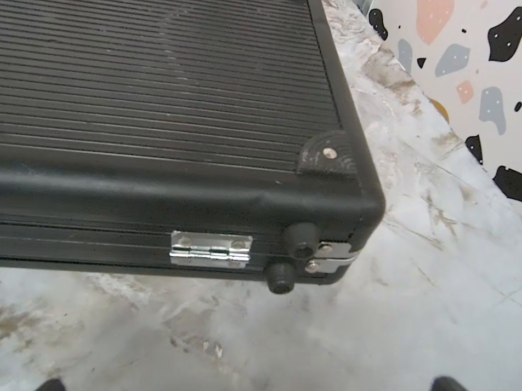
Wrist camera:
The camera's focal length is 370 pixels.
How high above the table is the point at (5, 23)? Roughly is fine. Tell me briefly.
It's 61 millimeters up.
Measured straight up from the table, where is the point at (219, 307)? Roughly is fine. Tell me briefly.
It's 0 millimeters up.
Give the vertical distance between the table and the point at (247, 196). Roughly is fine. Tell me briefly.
Its height is 58 millimeters.
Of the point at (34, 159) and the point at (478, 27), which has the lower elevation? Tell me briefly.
It's the point at (478, 27).
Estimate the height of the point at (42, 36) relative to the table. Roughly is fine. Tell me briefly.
It's 61 millimeters up.
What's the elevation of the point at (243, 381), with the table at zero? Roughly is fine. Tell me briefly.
Its height is 0 millimeters.
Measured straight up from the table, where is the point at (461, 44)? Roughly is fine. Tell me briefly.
It's 20 millimeters up.
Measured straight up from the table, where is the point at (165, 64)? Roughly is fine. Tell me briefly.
Its height is 61 millimeters.
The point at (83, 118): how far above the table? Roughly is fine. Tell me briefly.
Its height is 60 millimeters.
